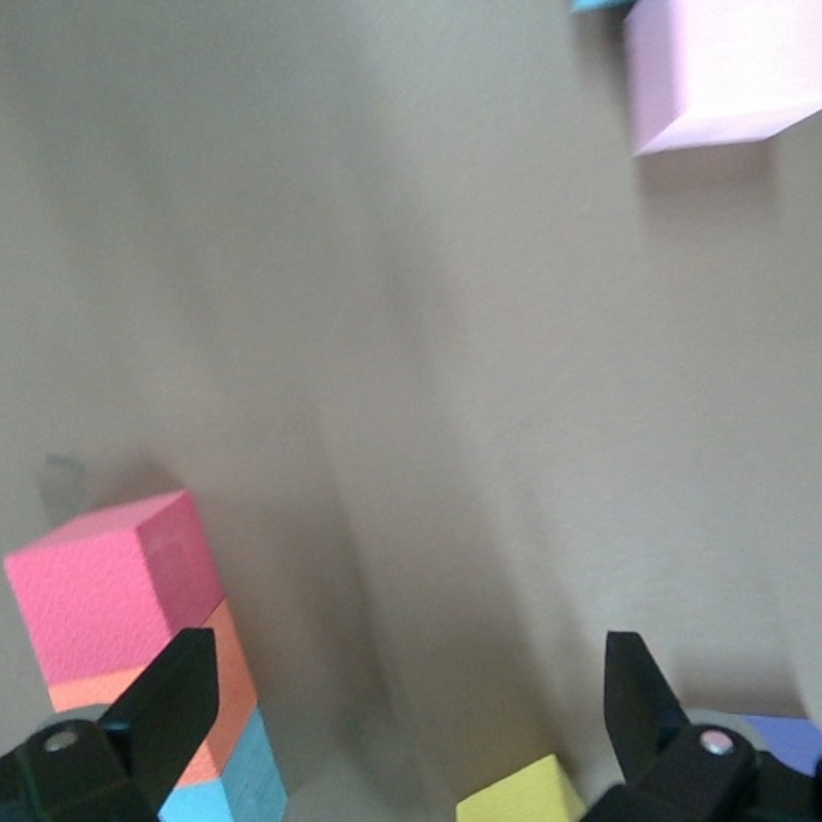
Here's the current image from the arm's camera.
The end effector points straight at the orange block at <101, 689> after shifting 0.141 m to the left and 0.065 m down.
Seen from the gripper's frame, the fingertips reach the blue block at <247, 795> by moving 0.088 m to the left, 0.130 m down and 0.138 m forward.
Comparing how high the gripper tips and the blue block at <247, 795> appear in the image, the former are higher.
